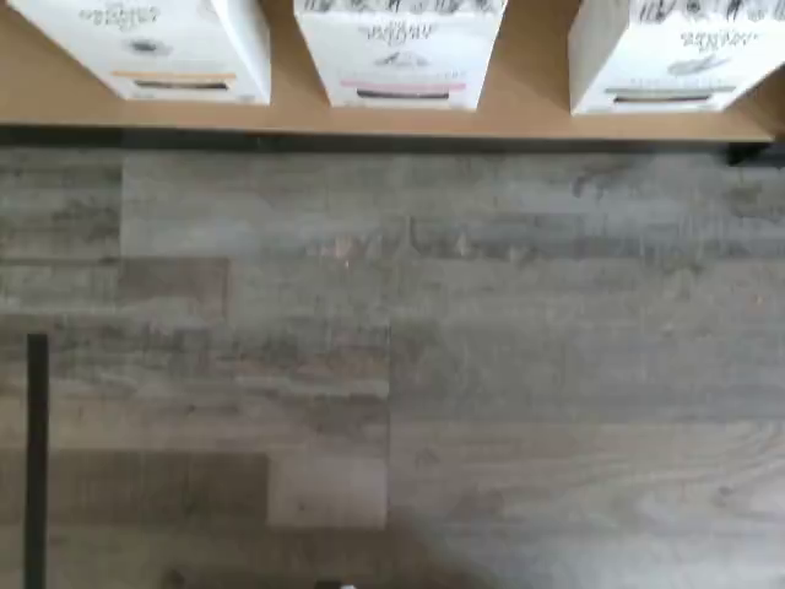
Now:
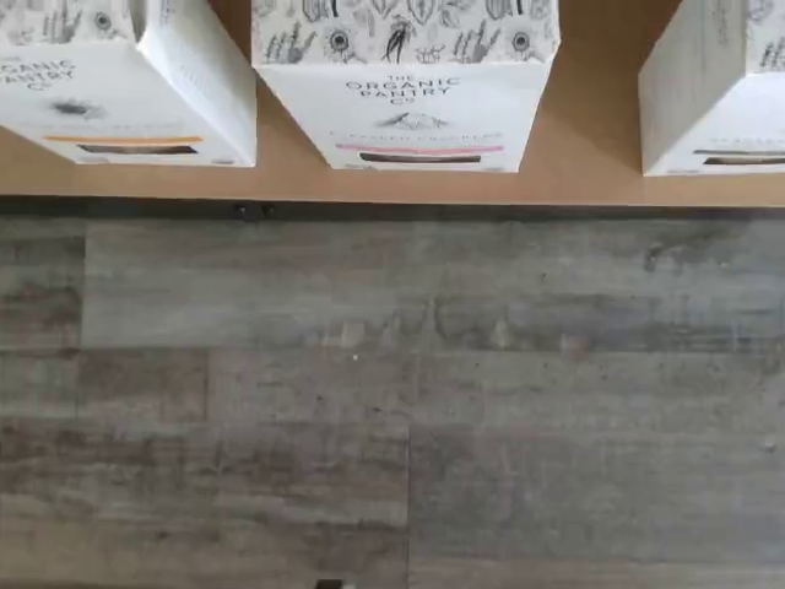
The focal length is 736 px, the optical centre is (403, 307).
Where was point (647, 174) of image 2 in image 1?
[573, 113]
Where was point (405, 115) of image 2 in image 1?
[396, 55]
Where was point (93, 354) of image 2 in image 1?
[130, 262]
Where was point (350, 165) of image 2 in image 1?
[347, 101]
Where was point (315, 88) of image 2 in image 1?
[335, 32]
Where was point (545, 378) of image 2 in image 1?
[497, 280]
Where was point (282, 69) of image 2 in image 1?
[315, 16]
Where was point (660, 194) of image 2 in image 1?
[584, 129]
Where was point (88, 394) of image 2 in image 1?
[126, 295]
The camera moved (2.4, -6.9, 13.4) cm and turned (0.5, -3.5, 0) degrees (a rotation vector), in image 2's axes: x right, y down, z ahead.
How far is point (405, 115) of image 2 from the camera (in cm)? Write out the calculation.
In image 1: (396, 55)
Lens distortion: small
Corrected for the turn = (396, 55) rotated by (-0.5, 3.5, 0) degrees = (441, 62)
Shift in y = 62 - 115 = -53 px
Pixels from centre = 62 - 307 = -245 px
Depth = (focal length * move down - pixels from centre * move ahead) / shift = (736 * (-6.9) - (-245) * 13.4) / (-53) = (-5078.4 - (-3283)) / (-53) = -1795.4 / (-53) = 33.9 cm
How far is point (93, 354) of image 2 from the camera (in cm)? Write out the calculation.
In image 1: (130, 262)
Lens distortion: small
Corrected for the turn = (130, 262) rotated by (-0.5, 3.5, 0) degrees = (180, 269)
Shift in x = 180 - 93 = 87 px
Pixels from centre = 180 - 403 = -223 px
Depth = (focal length * move right - pixels from centre * move ahead) / shift = (736 * 2.4 - (-223) * 13.4) / 87 = (1766.4 - (-2988.2)) / 87 = 4754.6 / 87 = 54.7 cm
